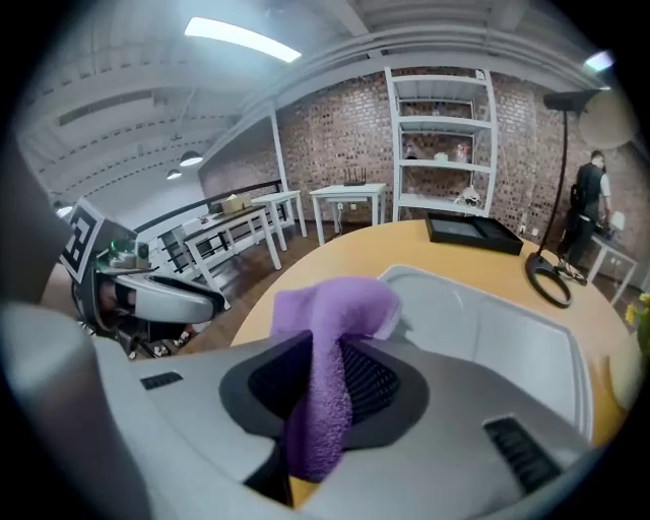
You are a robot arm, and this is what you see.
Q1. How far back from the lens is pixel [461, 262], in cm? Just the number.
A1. 28.7

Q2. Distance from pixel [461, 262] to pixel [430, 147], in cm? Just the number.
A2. 207.4

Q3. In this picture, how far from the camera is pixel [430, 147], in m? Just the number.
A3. 1.459

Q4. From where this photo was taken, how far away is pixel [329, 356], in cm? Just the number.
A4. 9.5

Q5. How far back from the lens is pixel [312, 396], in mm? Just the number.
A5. 88

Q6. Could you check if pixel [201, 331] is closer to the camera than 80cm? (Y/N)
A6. N.

